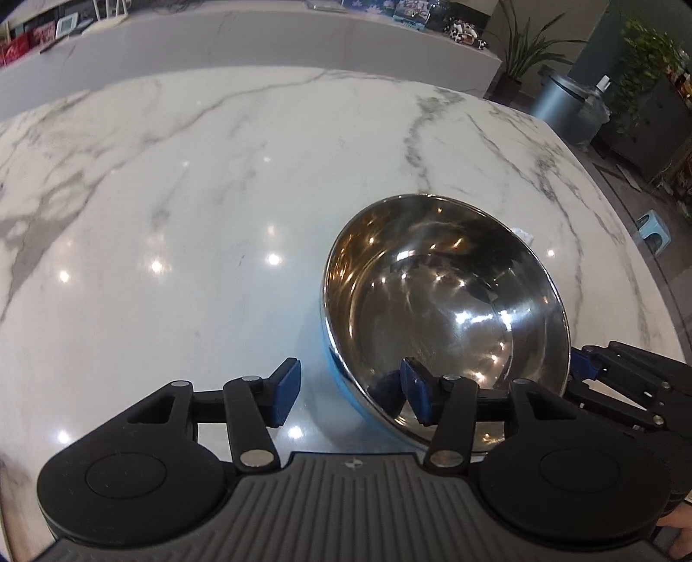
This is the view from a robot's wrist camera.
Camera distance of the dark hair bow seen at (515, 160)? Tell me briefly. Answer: There isn't a dark hair bow in this view.
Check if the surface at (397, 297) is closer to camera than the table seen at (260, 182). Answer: yes
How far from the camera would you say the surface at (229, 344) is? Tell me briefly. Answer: 6.8 inches, roughly.
